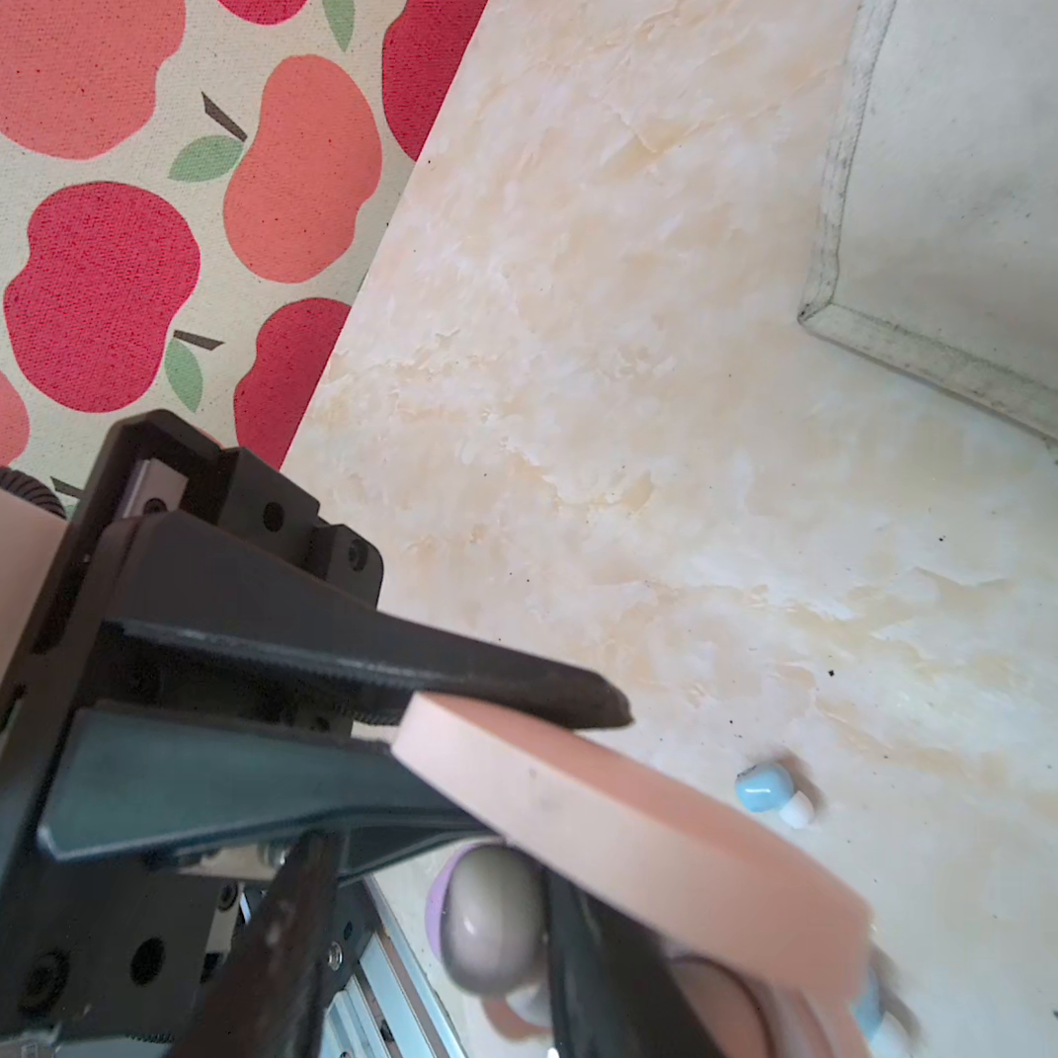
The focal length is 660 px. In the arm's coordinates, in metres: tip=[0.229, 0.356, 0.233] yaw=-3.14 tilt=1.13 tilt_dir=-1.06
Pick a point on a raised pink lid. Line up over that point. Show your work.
Raised pink lid: at (661, 846)
Spot straight below the gripper: (438, 869)
Error right in the picture ≈ 0.042 m
Error up in the picture ≈ 0.004 m
Picture right, in the arm's axes = (cos(yaw), sin(yaw)) = (cos(-3.14), sin(-3.14)) = (-1.000, -0.002)
Picture up, in the arm's axes = (-sin(yaw), cos(yaw)) = (0.002, -1.000)
Move = error right · picture right + error up · picture up = 0.042 · (-1.000, -0.002) + 0.004 · (0.002, -1.000) = (-0.042, -0.004) m
Target = tip + move = (0.229, 0.356) + (-0.042, -0.004) = (0.187, 0.352) m
Distance to move = √((-0.042)² + (-0.004)²) = 0.042 m
Lined up to begin with (within 0.02 m)? 0.042 ≥ 0.02, so no
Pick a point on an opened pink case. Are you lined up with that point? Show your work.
Opened pink case: at (814, 1038)
Spot straight below the gripper: (438, 869)
Error right in the picture ≈ 0.043 m
Error up in the picture ≈ -0.013 m
Picture right, in the arm's axes = (cos(yaw), sin(yaw)) = (cos(-3.14), sin(-3.14)) = (-1.000, -0.002)
Picture up, in the arm's axes = (-sin(yaw), cos(yaw)) = (0.002, -1.000)
Move = error right · picture right + error up · picture up = 0.043 · (-1.000, -0.002) + (-0.013) · (0.002, -1.000) = (-0.043, 0.013) m
Target = tip + move = (0.229, 0.356) + (-0.043, 0.013) = (0.186, 0.369) m
Distance to move = √((-0.043)² + 0.013²) = 0.045 m
Lined up (within 0.02 m)? 0.045 ≥ 0.02, so no
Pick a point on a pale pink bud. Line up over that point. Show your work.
Pale pink bud: at (488, 920)
Spot straight below the gripper: (438, 869)
Error right in the picture ≈ 0.011 m
Error up in the picture ≈ -0.005 m
Picture right, in the arm's axes = (cos(yaw), sin(yaw)) = (cos(-3.14), sin(-3.14)) = (-1.000, -0.002)
Picture up, in the arm's axes = (-sin(yaw), cos(yaw)) = (0.002, -1.000)
Move = error right · picture right + error up · picture up = 0.011 · (-1.000, -0.002) + (-0.005) · (0.002, -1.000) = (-0.011, 0.005) m
Target = tip + move = (0.229, 0.356) + (-0.011, 0.005) = (0.218, 0.361) m
Distance to move = √((-0.011)² + 0.005²) = 0.012 m
Lined up to begin with (within 0.02 m)? 0.012 < 0.02, so yes
